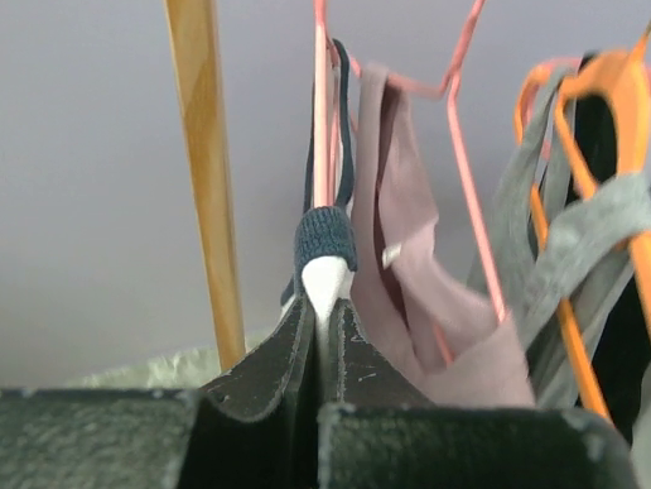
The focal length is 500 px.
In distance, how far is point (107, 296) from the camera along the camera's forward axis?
1.903ft

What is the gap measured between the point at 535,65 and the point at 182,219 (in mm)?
450

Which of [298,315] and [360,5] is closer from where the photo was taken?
[298,315]

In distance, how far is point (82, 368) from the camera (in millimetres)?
638

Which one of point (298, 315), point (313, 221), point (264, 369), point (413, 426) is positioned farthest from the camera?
point (313, 221)

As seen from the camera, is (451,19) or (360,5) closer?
(360,5)

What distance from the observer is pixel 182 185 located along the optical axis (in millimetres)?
517

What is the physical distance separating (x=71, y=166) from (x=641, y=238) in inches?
17.95

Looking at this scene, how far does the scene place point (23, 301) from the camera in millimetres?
543

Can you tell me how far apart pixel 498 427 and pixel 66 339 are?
2.162ft

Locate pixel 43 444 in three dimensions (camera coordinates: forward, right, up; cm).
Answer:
(3.3, -1.8, -1.3)

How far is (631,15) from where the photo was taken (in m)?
0.580

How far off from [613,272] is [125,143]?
415mm

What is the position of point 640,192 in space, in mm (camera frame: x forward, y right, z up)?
(221, 146, 24)

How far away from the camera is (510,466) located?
0.100 feet

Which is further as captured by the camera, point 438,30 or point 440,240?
point 440,240

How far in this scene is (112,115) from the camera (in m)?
0.446

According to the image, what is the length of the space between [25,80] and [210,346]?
402mm

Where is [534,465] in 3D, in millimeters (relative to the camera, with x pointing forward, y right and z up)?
(30, 13, -14)

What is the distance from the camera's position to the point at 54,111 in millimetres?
427

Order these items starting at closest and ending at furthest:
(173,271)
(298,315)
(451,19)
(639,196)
(298,315), (639,196), (451,19), (173,271)

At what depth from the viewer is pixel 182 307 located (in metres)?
0.633

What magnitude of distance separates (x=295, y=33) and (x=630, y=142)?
1.032 ft
